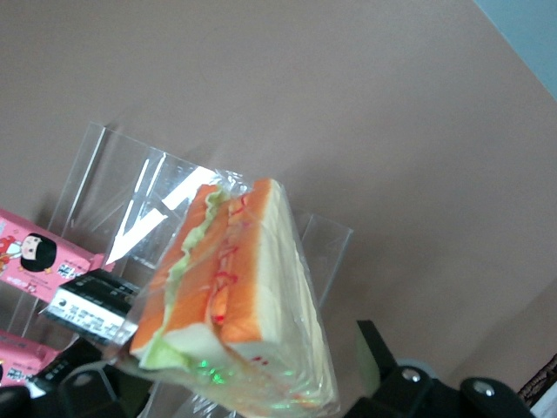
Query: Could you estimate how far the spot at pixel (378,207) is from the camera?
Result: Somewhere near 36 centimeters.
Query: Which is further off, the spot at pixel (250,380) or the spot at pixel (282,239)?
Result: The spot at pixel (282,239), it's more distant.
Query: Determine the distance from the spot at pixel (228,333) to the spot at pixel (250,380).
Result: Roughly 4 centimeters in a straight line.
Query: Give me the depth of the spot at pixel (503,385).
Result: I'd say 9 centimeters.
